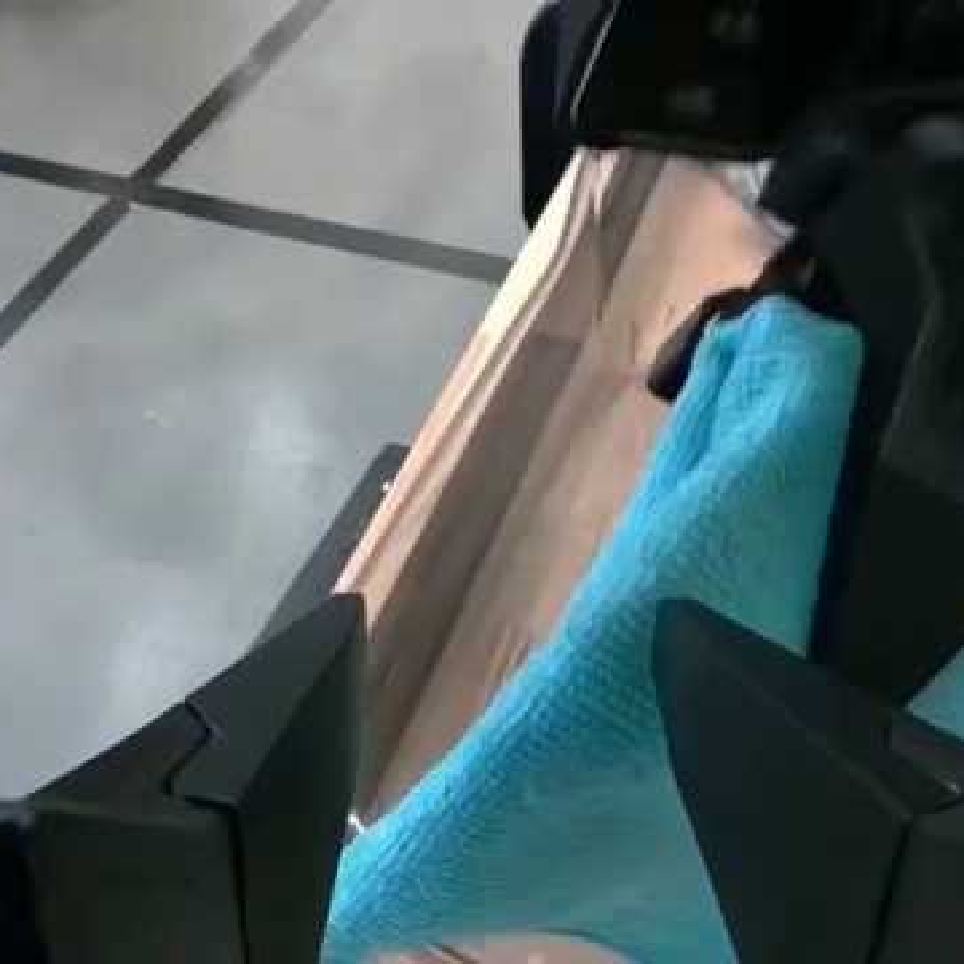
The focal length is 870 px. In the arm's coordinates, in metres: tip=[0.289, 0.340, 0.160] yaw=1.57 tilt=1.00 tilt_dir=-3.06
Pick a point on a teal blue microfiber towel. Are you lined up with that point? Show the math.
Teal blue microfiber towel: pixel (534, 842)
Where the gripper would land if it went straight down: (537, 695)
Gap right in the image ≈ -0.003 m
Gap up in the image ≈ -0.016 m
Image right, in the arm's axes = (cos(yaw), sin(yaw)) = (cos(1.57), sin(1.57)) = (0.001, 1.000)
Image up, in the arm's axes = (-sin(yaw), cos(yaw)) = (-1.000, 0.001)
Move = gap right * image right + gap up * image up = -0.003 * (0.001, 1.000) + (-0.016) * (-1.000, 0.001) = (0.016, -0.003) m
Goal = tip + move = (0.289, 0.340) + (0.016, -0.003) = (0.305, 0.337) m
Distance to move = sqrt(0.016^2 + (-0.003)^2) = 0.016 m
Lined up (within 0.02 m)? 0.016 < 0.02, so yes
